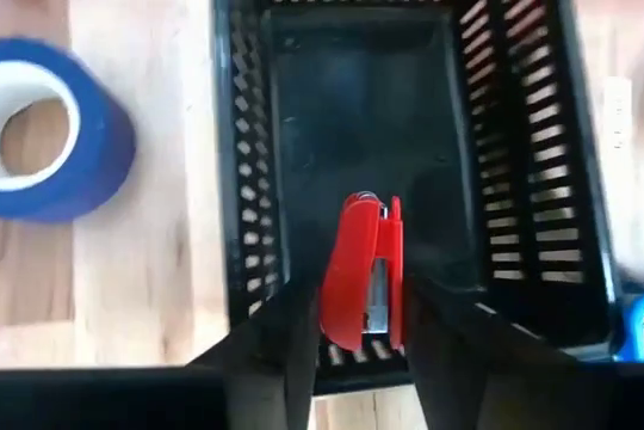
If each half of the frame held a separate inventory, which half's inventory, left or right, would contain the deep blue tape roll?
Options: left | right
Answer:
left
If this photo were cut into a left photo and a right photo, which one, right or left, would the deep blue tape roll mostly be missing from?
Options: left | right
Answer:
right
